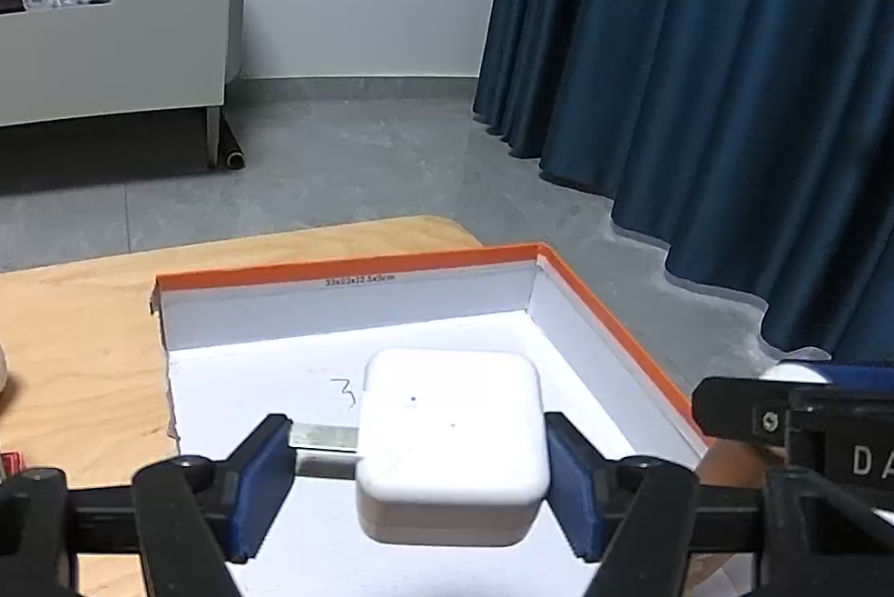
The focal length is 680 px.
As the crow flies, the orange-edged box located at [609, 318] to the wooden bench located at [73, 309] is three hundred six millimetres.
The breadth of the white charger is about thirty-six millimetres.
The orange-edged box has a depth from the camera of three hundred forty-four millimetres.
